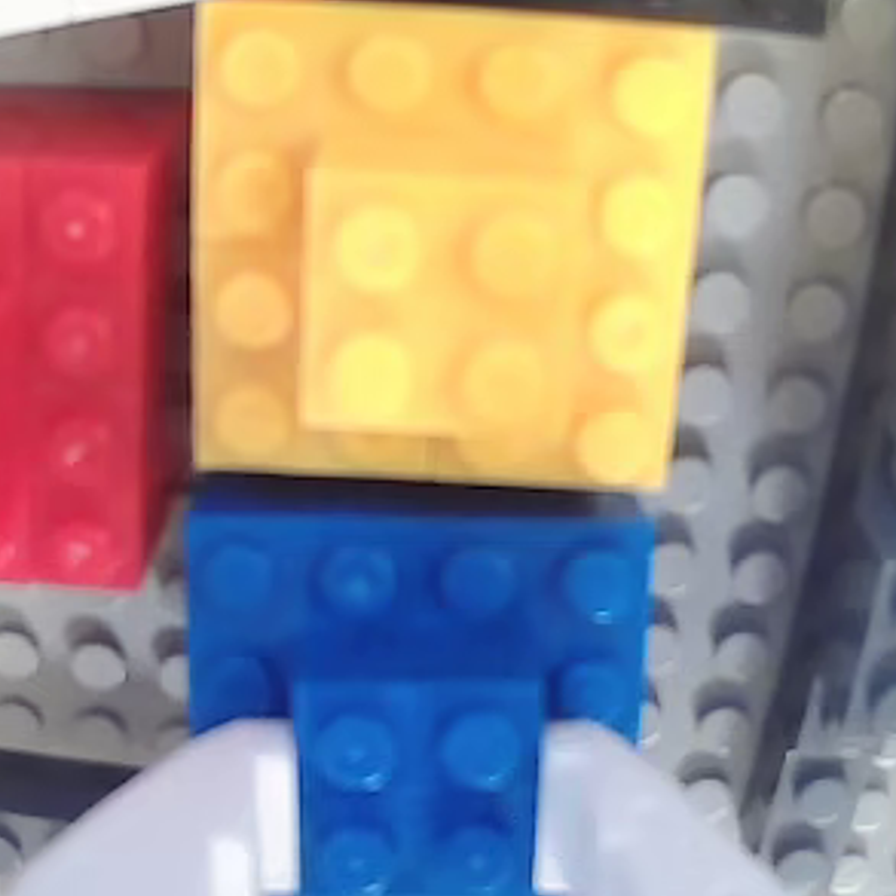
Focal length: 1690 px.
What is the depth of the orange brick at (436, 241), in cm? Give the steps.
Real size ≈ 3.2 cm
Edges: (193, 230), (691, 254)
Apparent size = √((691 − 193)² + (254 − 230)²) = 499 px
Distance from the camera = focal length × real size / apparent size = 1690 × 3.2 / 499 = 10.8 cm
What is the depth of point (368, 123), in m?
0.105
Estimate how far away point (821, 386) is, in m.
0.133
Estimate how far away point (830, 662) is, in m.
0.131
